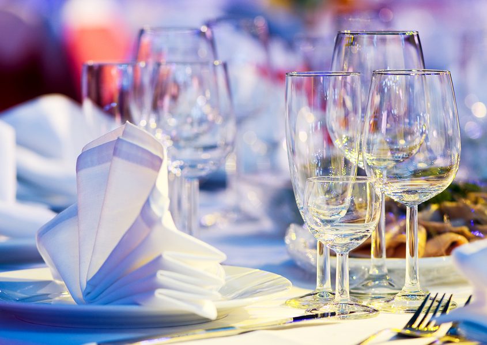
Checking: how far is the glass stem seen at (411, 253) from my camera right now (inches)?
approximately 39.6 in
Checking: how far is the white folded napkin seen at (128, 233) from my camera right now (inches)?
approximately 36.7 in
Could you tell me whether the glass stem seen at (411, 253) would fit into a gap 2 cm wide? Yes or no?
yes
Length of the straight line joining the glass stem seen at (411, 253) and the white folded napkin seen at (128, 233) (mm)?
approximately 230 mm
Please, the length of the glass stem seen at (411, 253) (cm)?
approximately 6.9 cm
